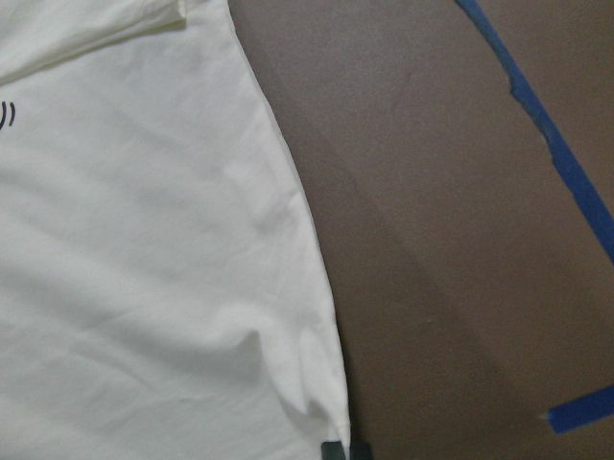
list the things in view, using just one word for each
cloth, tape, surface
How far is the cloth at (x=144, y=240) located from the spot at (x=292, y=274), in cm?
8.6
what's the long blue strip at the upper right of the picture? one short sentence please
it looks like a strip of blue tape.
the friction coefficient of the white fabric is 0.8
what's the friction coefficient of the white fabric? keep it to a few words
it's 0.8
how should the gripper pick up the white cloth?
pinch an edge and lift gently
